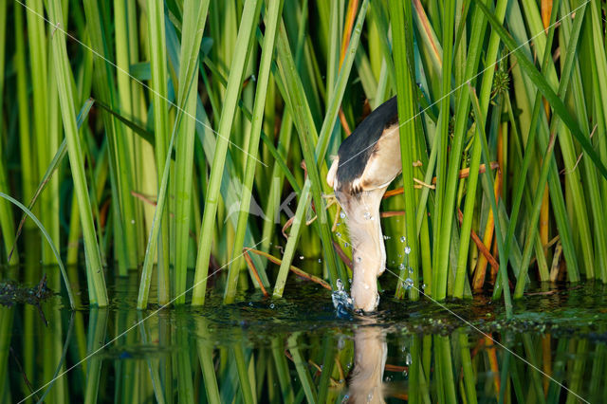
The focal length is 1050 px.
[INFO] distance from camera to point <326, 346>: 3.6 feet
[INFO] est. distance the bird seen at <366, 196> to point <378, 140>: 0.2 feet
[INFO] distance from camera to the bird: 4.1 feet
